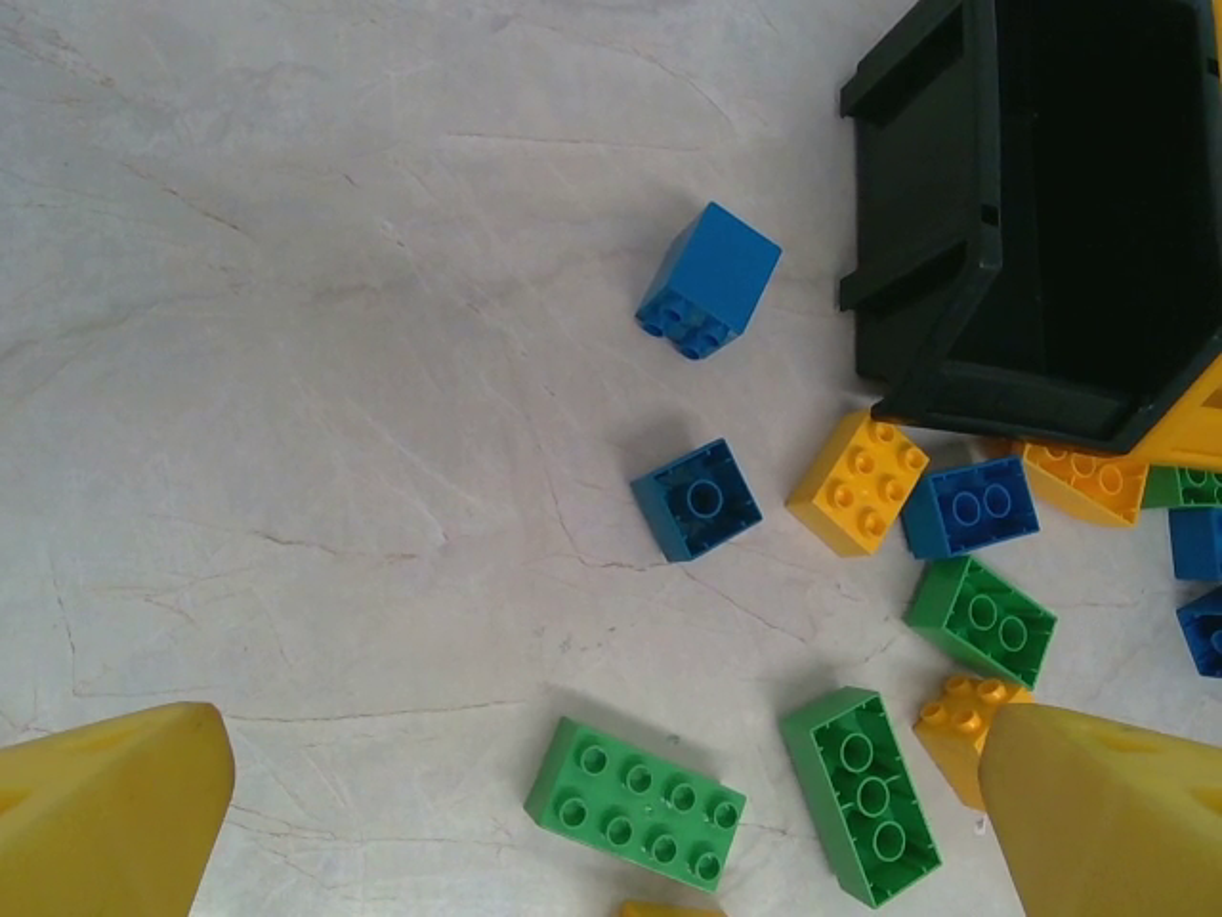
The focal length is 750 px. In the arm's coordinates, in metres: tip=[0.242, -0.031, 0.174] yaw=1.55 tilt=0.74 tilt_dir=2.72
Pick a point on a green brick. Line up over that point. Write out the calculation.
Green brick: at (604, 793)
Spot straight below the gripper: (438, 671)
Error right in the picture ~ 0.049 m
Error up in the picture ~ -0.037 m
Picture right, in the arm's axes = (cos(yaw), sin(yaw)) = (cos(1.55), sin(1.55)) = (0.021, 1.000)
Picture up, in the arm's axes = (-sin(yaw), cos(yaw)) = (-1.000, 0.021)
Move = error right * picture right + error up * picture up = 0.049 * (0.021, 1.000) + (-0.037) * (-1.000, 0.021) = (0.038, 0.048) m
Goal = tip + move = (0.242, -0.031) + (0.038, 0.048) = (0.280, 0.017) m
Length of the move = sqrt(0.038**2 + 0.048**2) = 0.061 m
Lined up before moving (within 0.02 m)? 0.061 >= 0.02, so no
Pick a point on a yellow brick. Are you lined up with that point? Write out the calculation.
Yellow brick: at (863, 476)
Spot straight below the gripper: (438, 671)
Error right in the picture ~ 0.148 m
Error up in the picture ~ 0.065 m
Picture right, in the arm's axes = (cos(yaw), sin(yaw)) = (cos(1.55), sin(1.55)) = (0.021, 1.000)
Picture up, in the arm's axes = (-sin(yaw), cos(yaw)) = (-1.000, 0.021)
Move = error right * picture right + error up * picture up = 0.148 * (0.021, 1.000) + 0.065 * (-1.000, 0.021) = (-0.062, 0.149) m
Goal = tip + move = (0.242, -0.031) + (-0.062, 0.149) = (0.180, 0.118) m
Length of the move = sqrt((-0.062)**2 + 0.149**2) = 0.161 m
Lined up (within 0.02 m)? 0.161 >= 0.02, so no
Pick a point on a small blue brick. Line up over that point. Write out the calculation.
Small blue brick: at (697, 505)
Spot straight below the gripper: (438, 671)
Error right in the picture ~ 0.086 m
Error up in the picture ~ 0.055 m
Picture right, in the arm's axes = (cos(yaw), sin(yaw)) = (cos(1.55), sin(1.55)) = (0.021, 1.000)
Picture up, in the arm's axes = (-sin(yaw), cos(yaw)) = (-1.000, 0.021)
Move = error right * picture right + error up * picture up = 0.086 * (0.021, 1.000) + 0.055 * (-1.000, 0.021) = (-0.053, 0.087) m
Goal = tip + move = (0.242, -0.031) + (-0.053, 0.087) = (0.189, 0.056) m
Length of the move = sqrt((-0.053)**2 + 0.087**2) = 0.102 m
Lined up before moving (within 0.02 m)? 0.102 >= 0.02, so no
